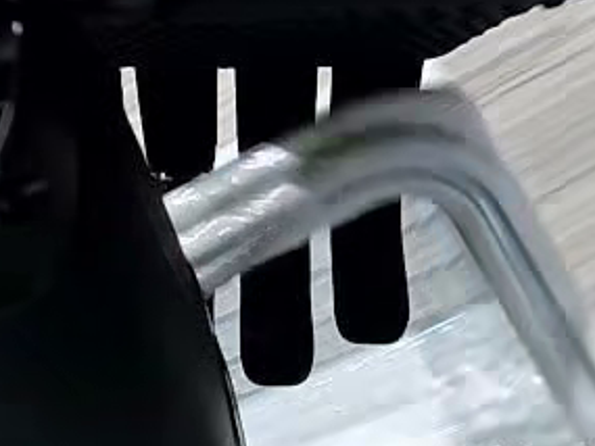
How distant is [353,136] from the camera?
0.09 metres

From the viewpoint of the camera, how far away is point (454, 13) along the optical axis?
67 millimetres

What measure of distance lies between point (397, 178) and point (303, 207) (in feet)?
0.05

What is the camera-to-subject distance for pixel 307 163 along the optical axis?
9.1 cm

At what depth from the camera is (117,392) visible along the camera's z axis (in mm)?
70

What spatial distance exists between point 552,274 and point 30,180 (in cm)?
11.5

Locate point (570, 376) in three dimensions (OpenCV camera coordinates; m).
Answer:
(0.061, 0.035, 0.148)

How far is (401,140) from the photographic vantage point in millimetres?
96

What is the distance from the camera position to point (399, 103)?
9.6 centimetres

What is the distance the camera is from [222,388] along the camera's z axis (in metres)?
0.09

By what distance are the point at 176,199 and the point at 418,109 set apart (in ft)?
0.13

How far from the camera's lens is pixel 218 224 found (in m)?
0.09

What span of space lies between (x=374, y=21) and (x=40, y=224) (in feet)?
0.13

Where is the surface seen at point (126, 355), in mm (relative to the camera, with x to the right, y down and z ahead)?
(-19, 15, 69)

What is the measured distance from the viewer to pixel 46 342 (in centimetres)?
6.2

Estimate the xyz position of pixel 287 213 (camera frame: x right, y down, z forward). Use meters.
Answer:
(-0.002, -0.001, 0.092)
